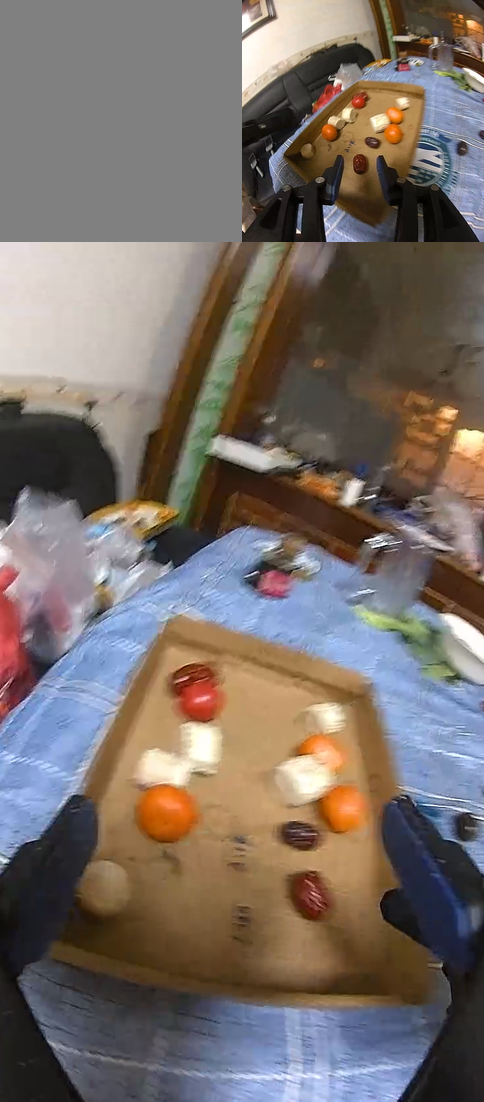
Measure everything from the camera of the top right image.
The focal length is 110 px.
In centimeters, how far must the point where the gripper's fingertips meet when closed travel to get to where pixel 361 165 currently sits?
3.9

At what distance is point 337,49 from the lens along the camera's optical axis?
104.4 cm

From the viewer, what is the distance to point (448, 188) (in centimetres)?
11.4

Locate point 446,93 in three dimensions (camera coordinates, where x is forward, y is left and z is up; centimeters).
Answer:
(28.1, -26.1, 9.2)

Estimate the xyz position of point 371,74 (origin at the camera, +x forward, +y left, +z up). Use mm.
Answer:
(429, -34, 185)

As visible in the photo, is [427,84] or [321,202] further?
[427,84]

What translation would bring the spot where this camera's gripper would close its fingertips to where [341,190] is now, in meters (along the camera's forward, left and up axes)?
(0.022, 0.029, -0.060)

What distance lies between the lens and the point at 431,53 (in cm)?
36.0

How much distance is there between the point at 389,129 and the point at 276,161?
25.9cm

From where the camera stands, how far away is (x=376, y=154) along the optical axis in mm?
187

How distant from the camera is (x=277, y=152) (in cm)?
23.1

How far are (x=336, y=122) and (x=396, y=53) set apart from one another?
133.6cm

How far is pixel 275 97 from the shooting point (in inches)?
31.07

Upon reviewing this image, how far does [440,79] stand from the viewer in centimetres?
34.9

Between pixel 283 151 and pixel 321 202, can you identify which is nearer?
pixel 321 202

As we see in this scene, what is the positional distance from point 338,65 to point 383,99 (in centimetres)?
95.1

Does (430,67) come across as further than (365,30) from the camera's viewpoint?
No

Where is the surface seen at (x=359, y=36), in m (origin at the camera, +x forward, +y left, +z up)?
(1.233, 0.040, 1.145)

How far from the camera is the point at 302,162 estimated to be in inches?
7.81

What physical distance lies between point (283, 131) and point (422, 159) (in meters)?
1.010

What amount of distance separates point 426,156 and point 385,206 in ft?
0.344

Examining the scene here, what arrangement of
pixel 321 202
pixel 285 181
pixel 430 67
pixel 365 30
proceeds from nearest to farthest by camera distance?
pixel 321 202 → pixel 285 181 → pixel 430 67 → pixel 365 30

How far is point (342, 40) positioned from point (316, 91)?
0.774 m

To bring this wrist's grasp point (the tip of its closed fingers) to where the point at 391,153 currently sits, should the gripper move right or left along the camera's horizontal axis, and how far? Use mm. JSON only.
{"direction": "right", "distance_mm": 51}

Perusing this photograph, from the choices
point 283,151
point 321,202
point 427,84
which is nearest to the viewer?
point 321,202

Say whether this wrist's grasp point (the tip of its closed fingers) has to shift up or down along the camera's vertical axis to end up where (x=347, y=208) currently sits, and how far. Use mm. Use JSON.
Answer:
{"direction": "down", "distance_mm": 59}

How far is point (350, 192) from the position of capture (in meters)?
0.144
